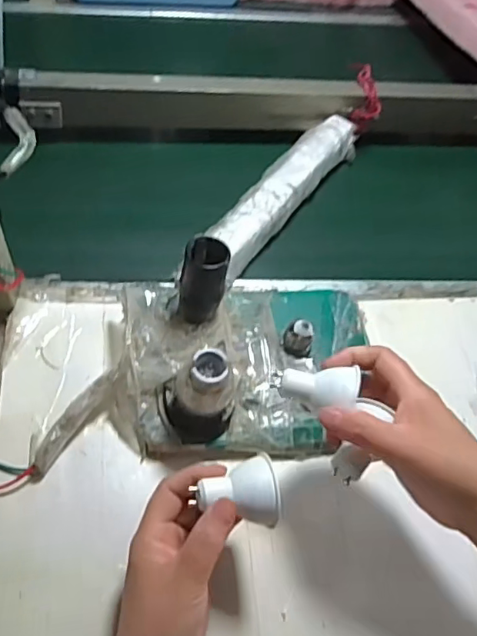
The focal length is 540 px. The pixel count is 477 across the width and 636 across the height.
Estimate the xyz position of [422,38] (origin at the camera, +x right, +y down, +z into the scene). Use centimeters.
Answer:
(27.0, -41.8, 88.1)

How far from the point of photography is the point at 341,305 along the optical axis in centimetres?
53.7

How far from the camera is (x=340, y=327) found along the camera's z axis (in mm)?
524

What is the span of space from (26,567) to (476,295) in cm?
50.4

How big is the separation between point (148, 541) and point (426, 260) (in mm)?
667

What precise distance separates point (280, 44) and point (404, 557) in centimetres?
77.8

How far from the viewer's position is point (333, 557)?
424 mm

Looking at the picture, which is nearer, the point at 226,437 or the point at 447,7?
the point at 226,437

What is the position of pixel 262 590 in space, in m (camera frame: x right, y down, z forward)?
(0.016, 0.203, 0.397)

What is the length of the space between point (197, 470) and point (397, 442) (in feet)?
0.427

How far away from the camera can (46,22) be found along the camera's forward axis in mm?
790

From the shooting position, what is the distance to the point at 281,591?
40.1 centimetres

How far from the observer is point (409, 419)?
0.358 metres

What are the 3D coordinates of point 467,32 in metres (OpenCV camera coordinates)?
(0.284, -0.360, 0.752)

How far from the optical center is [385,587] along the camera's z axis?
1.376 ft

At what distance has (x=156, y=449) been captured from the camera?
0.432 metres

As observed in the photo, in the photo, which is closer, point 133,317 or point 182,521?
point 182,521

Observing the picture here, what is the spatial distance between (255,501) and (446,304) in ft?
1.109

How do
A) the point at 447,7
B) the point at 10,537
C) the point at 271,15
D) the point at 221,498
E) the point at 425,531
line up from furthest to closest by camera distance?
the point at 271,15 → the point at 447,7 → the point at 425,531 → the point at 10,537 → the point at 221,498

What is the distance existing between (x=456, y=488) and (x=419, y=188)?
1.888 feet

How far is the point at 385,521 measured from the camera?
1.452ft

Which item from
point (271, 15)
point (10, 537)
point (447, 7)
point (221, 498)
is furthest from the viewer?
point (271, 15)

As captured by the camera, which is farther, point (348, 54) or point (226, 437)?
point (348, 54)
